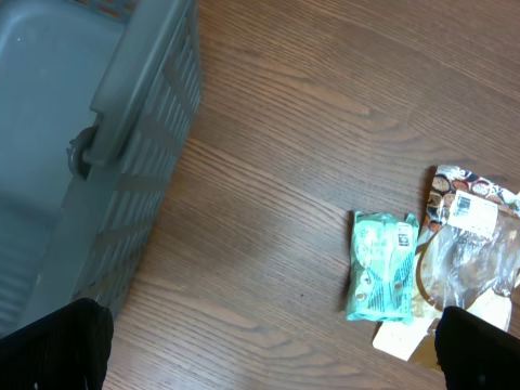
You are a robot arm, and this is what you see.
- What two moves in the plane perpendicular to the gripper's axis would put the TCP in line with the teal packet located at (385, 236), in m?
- 0.128 meters to the right, 0.139 meters down.
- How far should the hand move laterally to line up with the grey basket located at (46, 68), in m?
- 0.245 meters to the left.
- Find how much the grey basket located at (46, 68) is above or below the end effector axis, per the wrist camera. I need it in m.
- 0.030 meters up.
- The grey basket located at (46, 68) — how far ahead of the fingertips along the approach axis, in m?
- ~0.332 meters.
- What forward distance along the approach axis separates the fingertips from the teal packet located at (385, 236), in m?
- ~0.260 meters.
